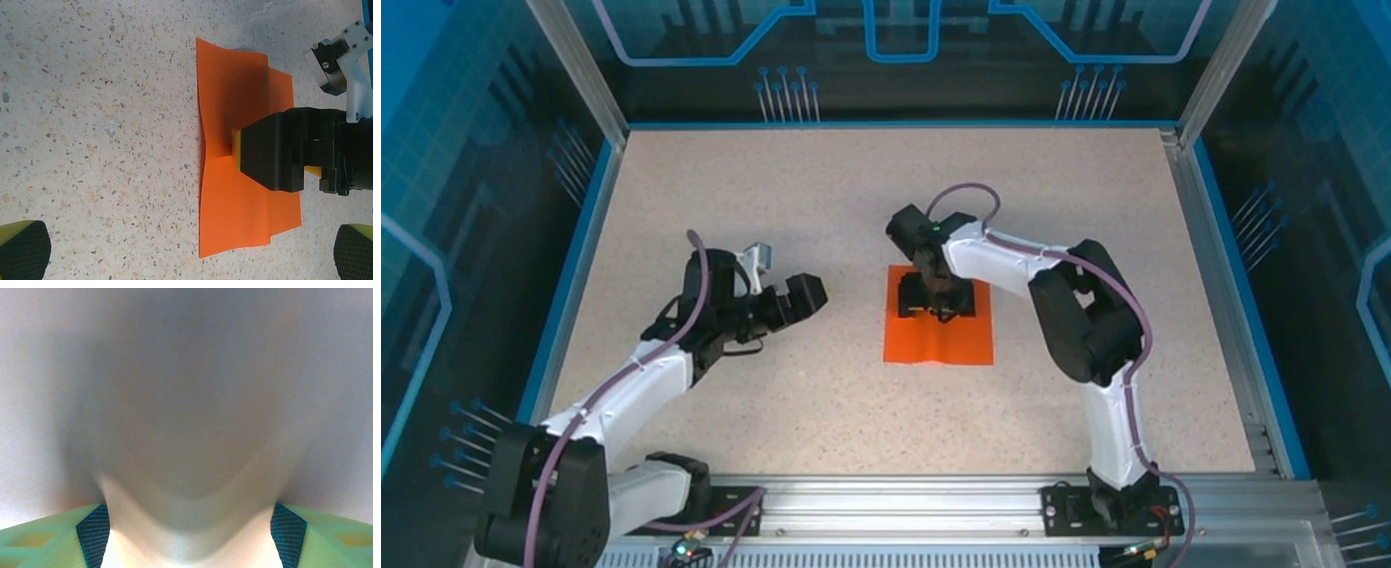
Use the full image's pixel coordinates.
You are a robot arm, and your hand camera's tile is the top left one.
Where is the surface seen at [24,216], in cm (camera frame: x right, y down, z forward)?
(-8.6, 4.0, 16.0)

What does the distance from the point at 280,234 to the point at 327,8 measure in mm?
401

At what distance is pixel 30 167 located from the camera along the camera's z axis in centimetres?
16.3

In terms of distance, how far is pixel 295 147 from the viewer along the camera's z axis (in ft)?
0.74

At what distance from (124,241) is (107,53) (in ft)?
0.42

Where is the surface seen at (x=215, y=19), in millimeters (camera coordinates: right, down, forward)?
(29, -118, 286)

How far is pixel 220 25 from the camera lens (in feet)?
0.95

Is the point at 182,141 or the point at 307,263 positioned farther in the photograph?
the point at 307,263

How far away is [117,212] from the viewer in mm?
198

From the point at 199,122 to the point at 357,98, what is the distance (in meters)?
0.12

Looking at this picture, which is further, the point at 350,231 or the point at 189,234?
the point at 189,234

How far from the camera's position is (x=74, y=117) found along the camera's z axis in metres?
0.18

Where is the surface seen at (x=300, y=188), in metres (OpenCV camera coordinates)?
(0.087, 0.037, 0.230)

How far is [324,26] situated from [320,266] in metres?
0.37

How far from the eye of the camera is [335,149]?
0.21 metres

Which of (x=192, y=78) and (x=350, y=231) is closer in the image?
(x=350, y=231)

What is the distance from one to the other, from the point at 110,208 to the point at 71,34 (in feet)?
0.37

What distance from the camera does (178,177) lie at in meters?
0.24

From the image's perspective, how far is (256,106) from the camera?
12.69 inches

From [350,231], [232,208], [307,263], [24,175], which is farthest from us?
[307,263]

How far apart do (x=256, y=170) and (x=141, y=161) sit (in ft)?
0.30

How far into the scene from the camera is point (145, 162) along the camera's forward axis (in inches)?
8.51

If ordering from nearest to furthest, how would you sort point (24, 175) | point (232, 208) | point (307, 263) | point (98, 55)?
point (24, 175) → point (98, 55) → point (232, 208) → point (307, 263)
